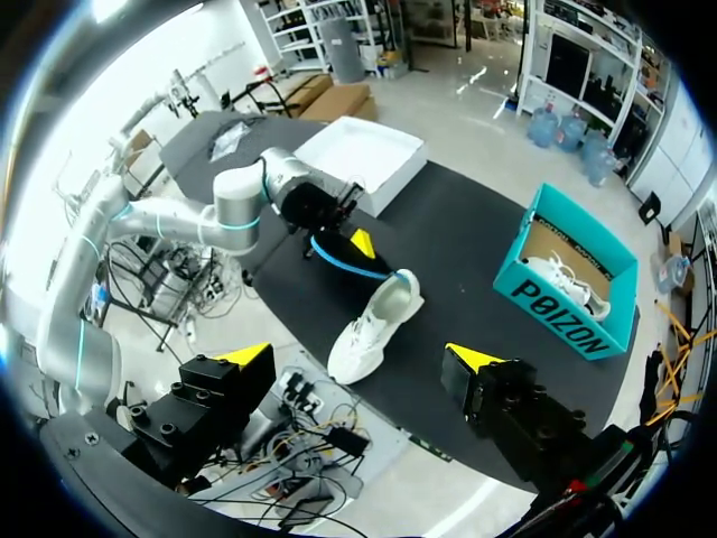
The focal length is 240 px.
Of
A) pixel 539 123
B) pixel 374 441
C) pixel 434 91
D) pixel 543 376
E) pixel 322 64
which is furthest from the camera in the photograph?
pixel 322 64

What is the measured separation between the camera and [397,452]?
907 millimetres

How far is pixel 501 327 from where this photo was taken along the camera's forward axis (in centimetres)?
49.1

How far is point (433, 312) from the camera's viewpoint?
0.546m

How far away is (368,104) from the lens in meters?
1.986

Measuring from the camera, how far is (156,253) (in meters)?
1.643

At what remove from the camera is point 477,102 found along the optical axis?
82.71 inches

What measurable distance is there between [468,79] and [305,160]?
3354mm

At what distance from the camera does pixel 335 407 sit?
3.424 ft

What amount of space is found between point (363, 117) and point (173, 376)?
2962 mm

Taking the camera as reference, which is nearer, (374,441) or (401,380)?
(401,380)

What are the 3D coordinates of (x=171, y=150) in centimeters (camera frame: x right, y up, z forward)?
(-177.5, 106.8, 151.0)

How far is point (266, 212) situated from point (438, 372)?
0.746 meters

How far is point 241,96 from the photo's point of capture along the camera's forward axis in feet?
11.475

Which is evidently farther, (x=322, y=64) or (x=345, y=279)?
(x=322, y=64)

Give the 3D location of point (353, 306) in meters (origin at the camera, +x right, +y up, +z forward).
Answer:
(-0.018, -0.106, 0.590)

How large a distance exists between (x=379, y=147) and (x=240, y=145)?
834 millimetres

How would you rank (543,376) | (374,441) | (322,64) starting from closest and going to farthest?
(543,376), (374,441), (322,64)

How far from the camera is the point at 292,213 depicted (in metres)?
0.335

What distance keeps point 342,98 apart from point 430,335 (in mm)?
2224

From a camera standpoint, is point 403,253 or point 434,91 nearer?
point 403,253

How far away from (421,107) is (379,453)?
10.060 feet

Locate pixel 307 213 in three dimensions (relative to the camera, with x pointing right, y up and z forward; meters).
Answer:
(-0.079, 0.076, 0.343)
